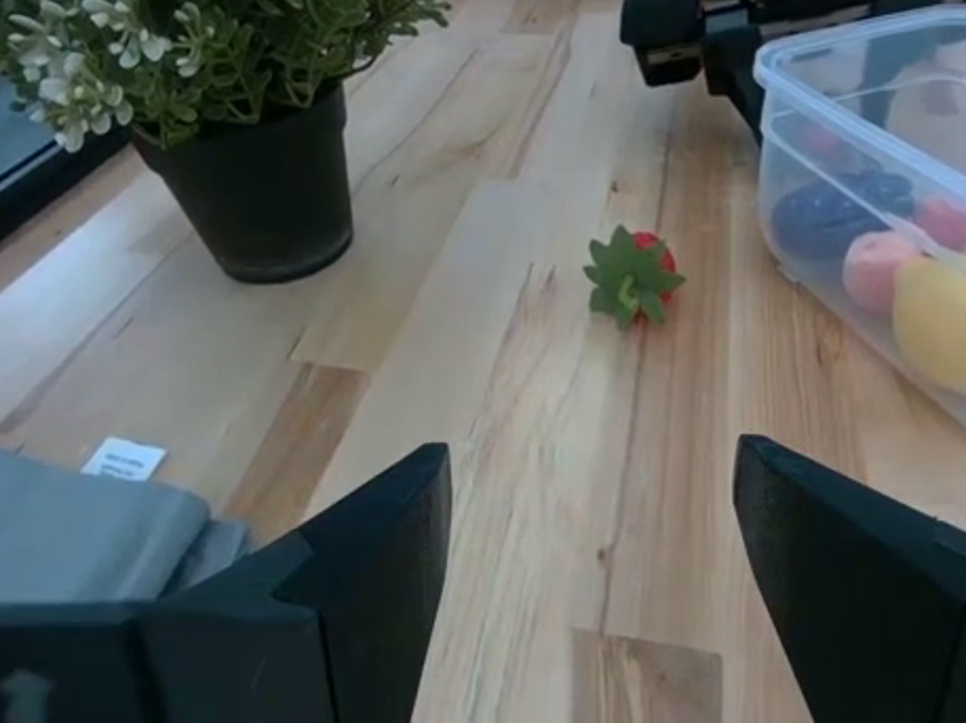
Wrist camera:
What's the spacing between the jaw tips and the red toy strawberry seen at <633, 270>? -> About 16.3 cm.
